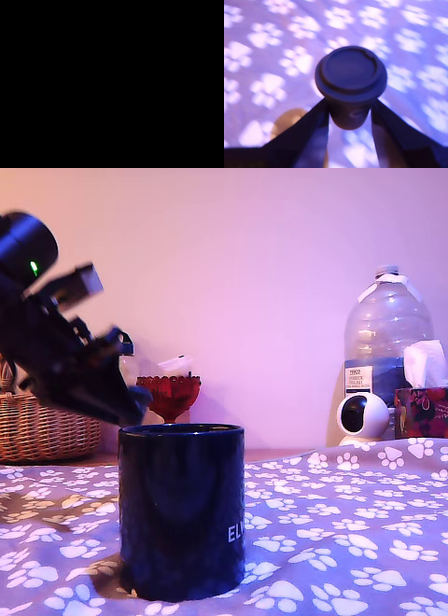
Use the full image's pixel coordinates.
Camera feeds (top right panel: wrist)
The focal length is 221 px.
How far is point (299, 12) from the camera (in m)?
0.259
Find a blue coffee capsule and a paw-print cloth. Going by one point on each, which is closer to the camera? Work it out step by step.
Blue coffee capsule: pixel (350, 83), depth ≈ 9.9 cm
Paw-print cloth: pixel (427, 9), depth ≈ 28.8 cm
Depths: 9.9 < 28.8
Closer to the camera: blue coffee capsule
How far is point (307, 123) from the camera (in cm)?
9.6
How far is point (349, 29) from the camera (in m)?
0.257
